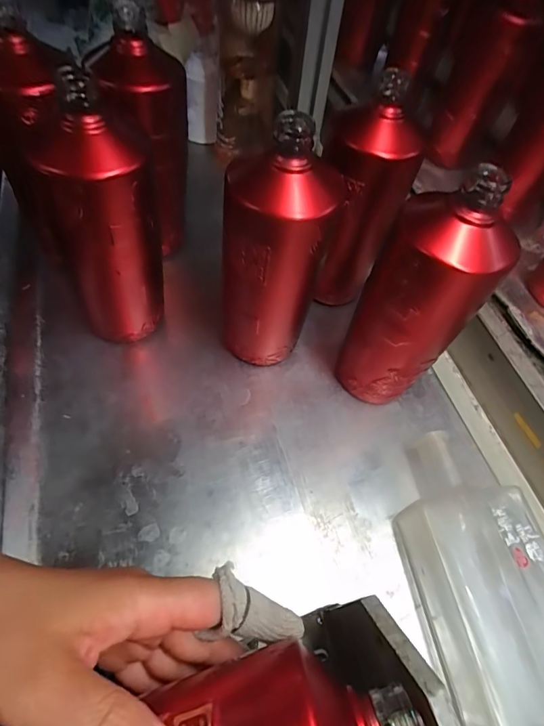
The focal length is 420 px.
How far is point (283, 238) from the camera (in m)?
0.308
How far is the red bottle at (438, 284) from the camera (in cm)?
33.6
